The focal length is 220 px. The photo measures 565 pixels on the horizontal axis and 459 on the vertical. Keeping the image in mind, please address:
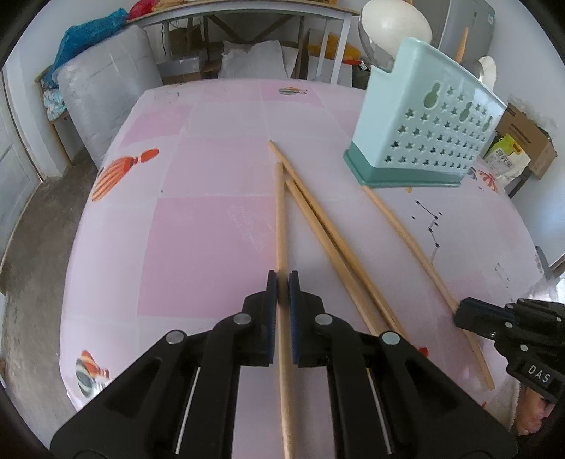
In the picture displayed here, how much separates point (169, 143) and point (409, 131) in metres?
0.237

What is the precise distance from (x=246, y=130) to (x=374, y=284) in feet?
0.665

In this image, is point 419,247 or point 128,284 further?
point 419,247

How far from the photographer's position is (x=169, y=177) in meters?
0.172

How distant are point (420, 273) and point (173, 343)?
169 mm

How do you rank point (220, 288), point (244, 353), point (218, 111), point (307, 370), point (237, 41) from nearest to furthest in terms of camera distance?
1. point (244, 353)
2. point (307, 370)
3. point (220, 288)
4. point (218, 111)
5. point (237, 41)

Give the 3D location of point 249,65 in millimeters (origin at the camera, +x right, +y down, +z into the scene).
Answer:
(-217, -995, 1081)

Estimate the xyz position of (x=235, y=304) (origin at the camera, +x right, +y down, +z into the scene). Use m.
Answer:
(-0.028, 0.047, 0.118)

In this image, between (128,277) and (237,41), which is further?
(237,41)

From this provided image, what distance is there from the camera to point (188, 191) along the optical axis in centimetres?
16.5

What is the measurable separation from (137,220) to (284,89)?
12.51 inches

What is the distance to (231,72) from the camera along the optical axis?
105.5 cm

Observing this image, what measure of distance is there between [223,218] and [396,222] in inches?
5.55

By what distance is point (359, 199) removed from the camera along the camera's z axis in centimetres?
18.3

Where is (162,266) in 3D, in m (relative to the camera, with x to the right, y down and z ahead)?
(-0.079, 0.027, 0.125)

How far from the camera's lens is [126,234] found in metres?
0.133

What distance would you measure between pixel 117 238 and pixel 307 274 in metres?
0.144

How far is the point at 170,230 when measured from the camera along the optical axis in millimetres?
142

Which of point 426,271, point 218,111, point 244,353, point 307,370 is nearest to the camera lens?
point 244,353

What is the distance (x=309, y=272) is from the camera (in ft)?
0.448

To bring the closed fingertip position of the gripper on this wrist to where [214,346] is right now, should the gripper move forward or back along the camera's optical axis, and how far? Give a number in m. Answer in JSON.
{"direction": "back", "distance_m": 0.068}

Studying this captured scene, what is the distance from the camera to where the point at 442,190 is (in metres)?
0.216

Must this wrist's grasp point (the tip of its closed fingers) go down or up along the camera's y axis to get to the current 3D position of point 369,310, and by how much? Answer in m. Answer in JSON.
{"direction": "down", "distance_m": 0.019}

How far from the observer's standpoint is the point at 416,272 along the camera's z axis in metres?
0.145

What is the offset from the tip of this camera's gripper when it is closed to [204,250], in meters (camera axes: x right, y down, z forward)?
(-0.052, -0.018, 0.006)

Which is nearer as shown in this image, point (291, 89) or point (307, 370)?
point (307, 370)

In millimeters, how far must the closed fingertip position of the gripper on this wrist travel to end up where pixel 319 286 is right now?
23
